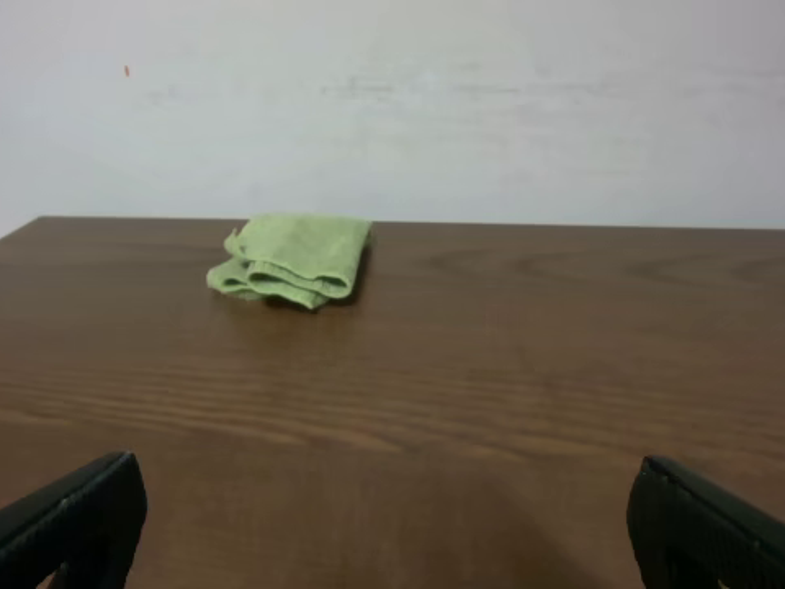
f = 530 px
[request] can u tell if the green cloth at (296, 252) is left or right of gripper
[reply] Left.
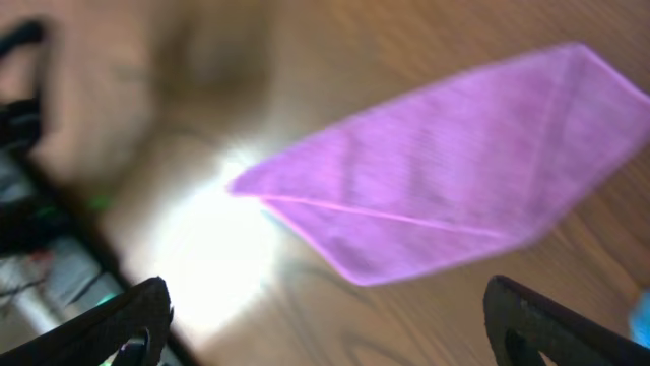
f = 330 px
[request] can u tell if the purple cloth at (437, 181) is left or right of gripper
[reply] Right.
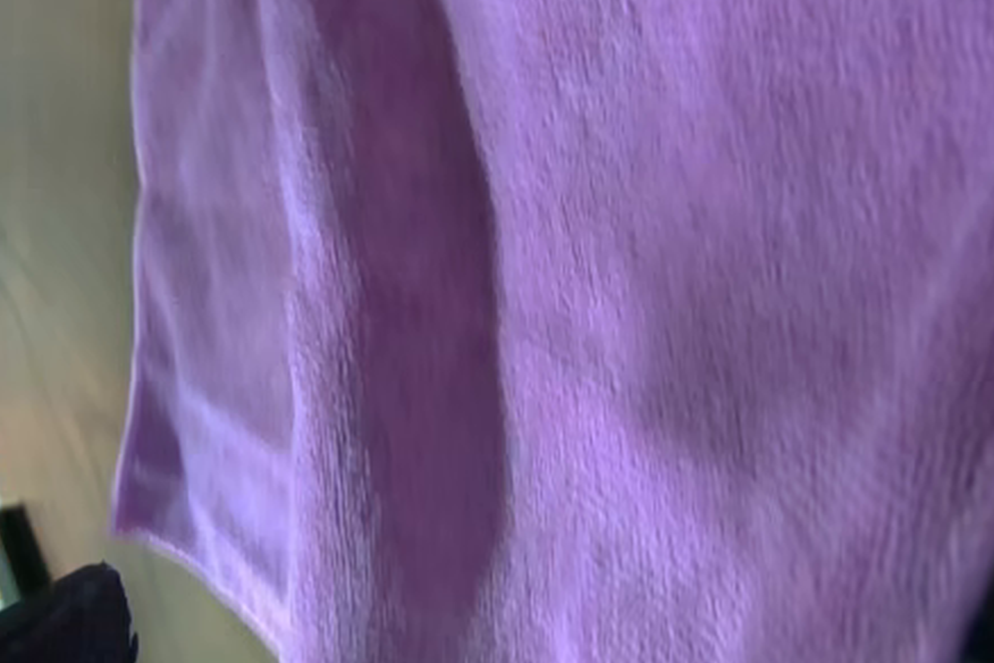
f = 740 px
[request] can u tell if the purple cloth at (652, 239) is left or right of gripper
[reply] Right.
